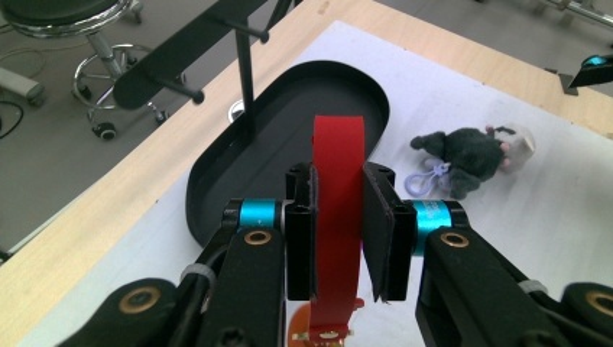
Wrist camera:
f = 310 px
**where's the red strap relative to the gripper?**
The red strap is between the gripper's two black jaws.

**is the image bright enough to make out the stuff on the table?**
Yes, the scene is evenly lit and the objects on the table are easy to see.

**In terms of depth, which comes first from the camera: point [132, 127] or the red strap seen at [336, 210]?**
the red strap seen at [336, 210]

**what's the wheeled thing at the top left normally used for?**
sitting on

